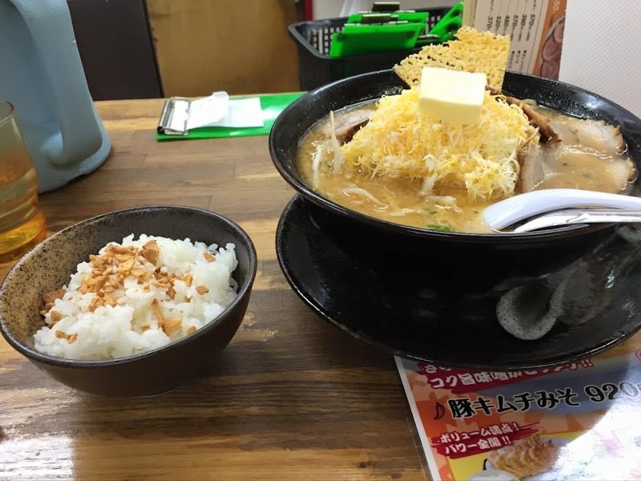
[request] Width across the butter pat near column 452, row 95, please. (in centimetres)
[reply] 3.7 cm wide.
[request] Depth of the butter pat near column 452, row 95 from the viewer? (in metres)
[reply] 0.436 m.
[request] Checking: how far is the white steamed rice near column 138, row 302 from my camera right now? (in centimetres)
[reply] Roughly 38.9 cm.
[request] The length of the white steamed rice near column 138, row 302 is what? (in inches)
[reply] 4.3 in end to end.
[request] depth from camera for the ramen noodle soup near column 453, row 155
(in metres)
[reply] Roughly 0.439 m from the viewpoint.
